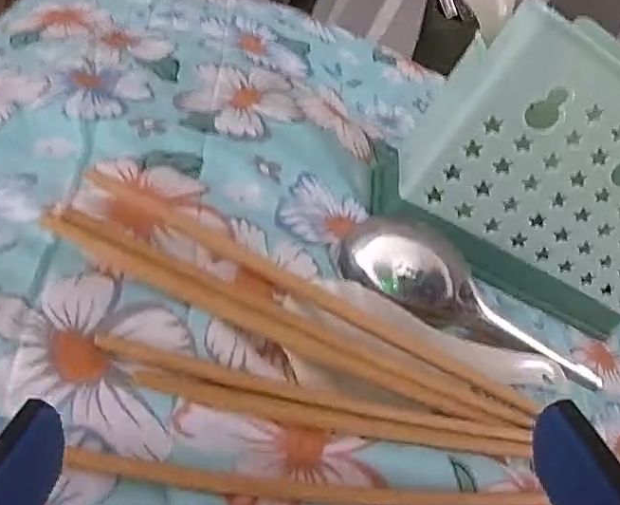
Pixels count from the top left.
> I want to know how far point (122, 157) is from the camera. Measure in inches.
9
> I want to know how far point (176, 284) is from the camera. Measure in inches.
8
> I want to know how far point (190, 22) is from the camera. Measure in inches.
14
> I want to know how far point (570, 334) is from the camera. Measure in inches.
13
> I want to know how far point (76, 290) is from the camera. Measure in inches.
7
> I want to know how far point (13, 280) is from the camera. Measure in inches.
7
